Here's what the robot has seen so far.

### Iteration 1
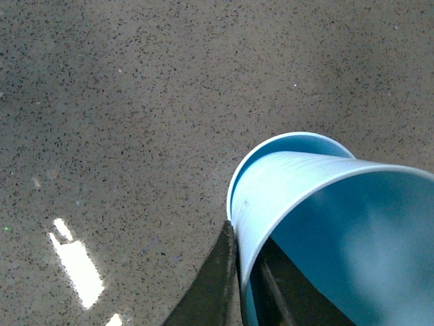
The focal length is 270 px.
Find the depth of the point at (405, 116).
Around 0.238 metres.

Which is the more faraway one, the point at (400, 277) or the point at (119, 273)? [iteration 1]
The point at (119, 273).

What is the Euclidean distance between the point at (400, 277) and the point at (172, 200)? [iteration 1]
Around 0.153 metres.


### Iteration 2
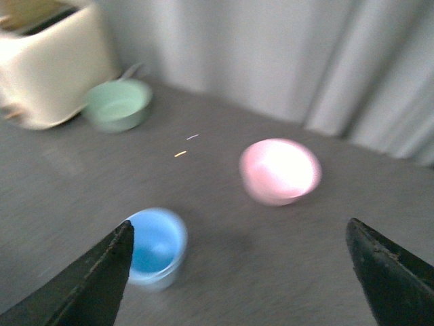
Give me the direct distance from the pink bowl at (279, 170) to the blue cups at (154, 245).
Around 0.258 metres.

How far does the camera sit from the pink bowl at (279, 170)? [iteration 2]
Around 0.488 metres.

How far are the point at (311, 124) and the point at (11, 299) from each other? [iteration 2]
Around 0.567 metres.

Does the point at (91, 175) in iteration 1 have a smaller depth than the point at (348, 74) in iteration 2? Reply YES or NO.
YES.

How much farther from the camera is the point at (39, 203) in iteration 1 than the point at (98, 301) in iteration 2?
0.129 metres.

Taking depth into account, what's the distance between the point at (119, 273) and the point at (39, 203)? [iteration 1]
Around 0.081 metres.

